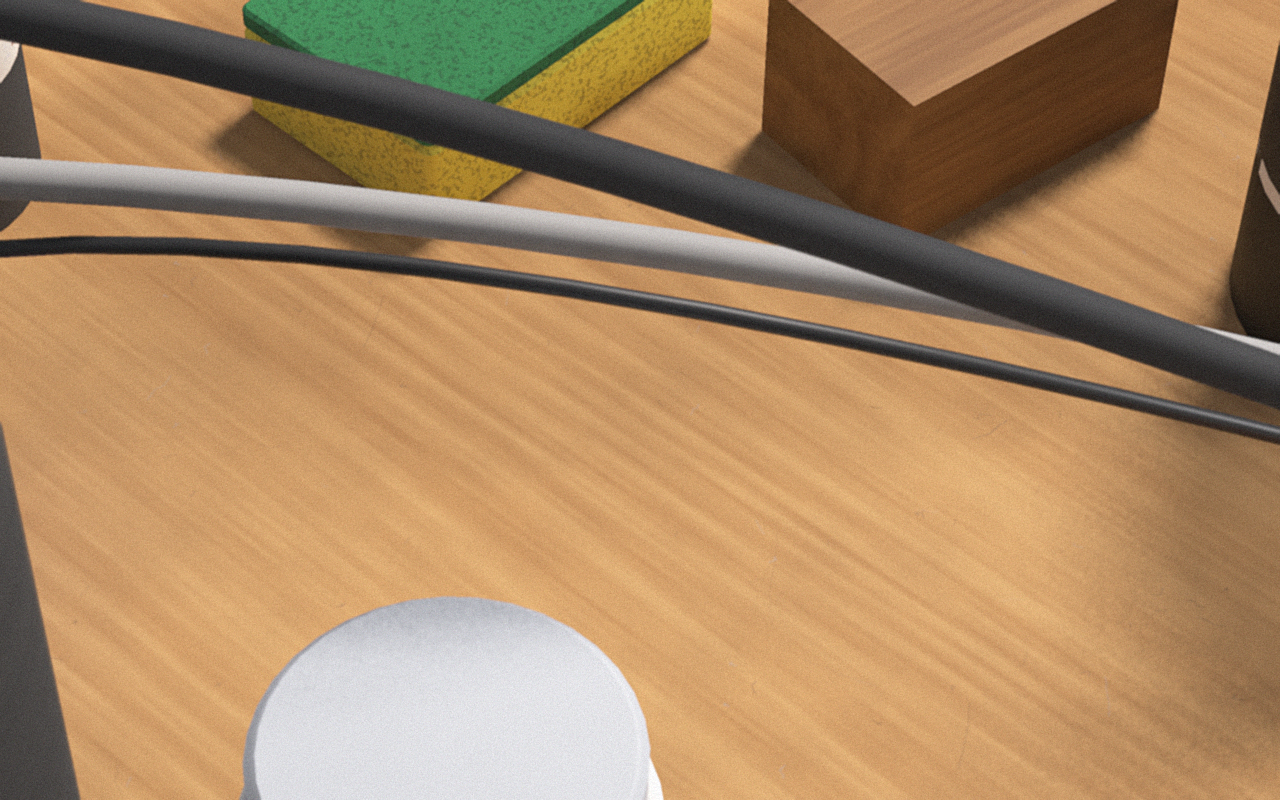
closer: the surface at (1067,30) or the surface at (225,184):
surface at (225,184)
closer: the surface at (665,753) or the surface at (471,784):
surface at (471,784)
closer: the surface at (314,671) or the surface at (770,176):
surface at (314,671)
